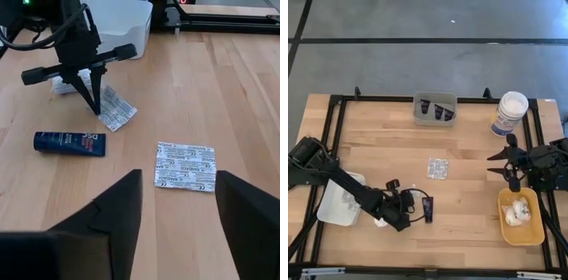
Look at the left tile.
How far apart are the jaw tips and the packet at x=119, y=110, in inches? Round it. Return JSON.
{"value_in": 14}

